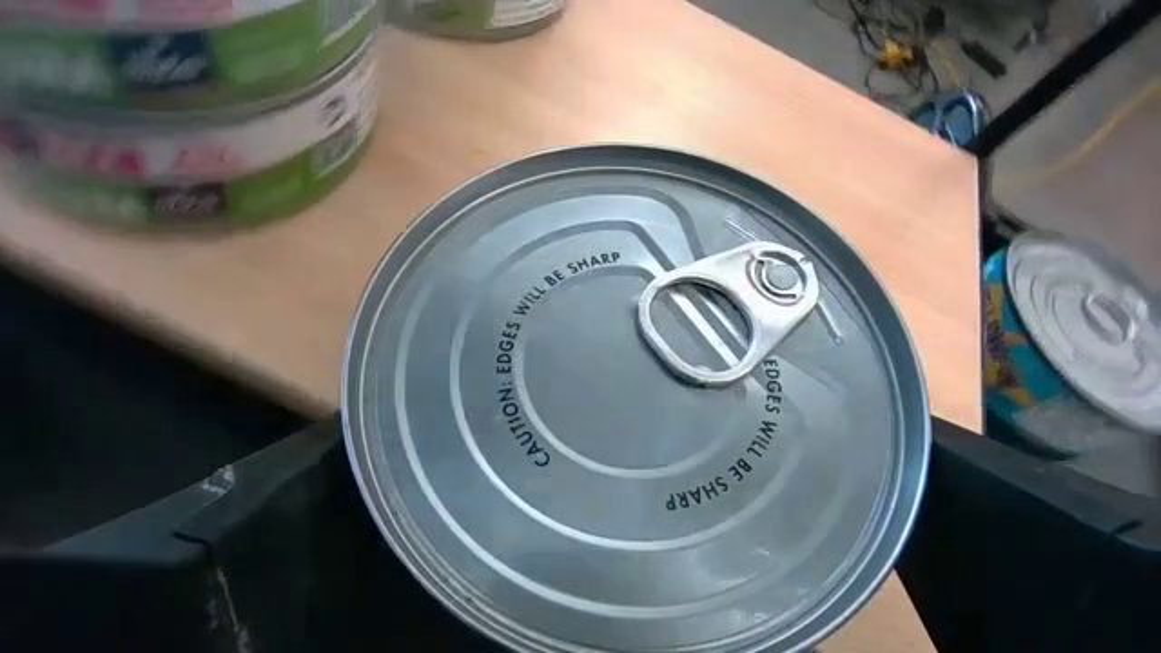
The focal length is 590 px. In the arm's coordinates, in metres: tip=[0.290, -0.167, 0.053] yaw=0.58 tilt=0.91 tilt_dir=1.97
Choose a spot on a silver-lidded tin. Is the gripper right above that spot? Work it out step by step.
Silver-lidded tin: pixel (635, 389)
Going straight down, the gripper lands at: (636, 428)
Gap right in the image ≈ -0.008 m
Gap up in the image ≈ -0.003 m
Image right, in the arm's axes = (cos(yaw), sin(yaw)) = (cos(0.58), sin(0.58)) = (0.836, 0.548)
Image up, in the arm's axes = (-sin(yaw), cos(yaw)) = (-0.548, 0.836)
Move = gap right × image right + gap up × image up = -0.008 × (0.836, 0.548) + (-0.003) × (-0.548, 0.836) = (-0.005, -0.007) m
Goal = tip + move = (0.290, -0.167) + (-0.005, -0.007) = (0.285, -0.174) m
Distance to move = √((-0.005)² + (-0.007)²) = 0.009 m
Lined up (within 0.02 m)? 0.009 < 0.02, so yes
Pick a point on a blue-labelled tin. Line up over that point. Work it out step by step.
Blue-labelled tin: pixel (1071, 345)
Going straight down, the gripper lands at: (636, 428)
Gap right in the image ≈ 0.184 m
Gap up in the image ≈ 0.064 m
Image right, in the arm's axes = (cos(yaw), sin(yaw)) = (cos(0.58), sin(0.58)) = (0.836, 0.548)
Image up, in the arm's axes = (-sin(yaw), cos(yaw)) = (-0.548, 0.836)
Move = gap right × image right + gap up × image up = 0.184 × (0.836, 0.548) + 0.064 × (-0.548, 0.836) = (0.119, 0.154) m
Goal = tip + move = (0.290, -0.167) + (0.119, 0.154) = (0.409, -0.013) m
Distance to move = √(0.119² + 0.154²) = 0.195 m
Lined up before moving (within 0.02 m)? 0.195 ≥ 0.02, so no
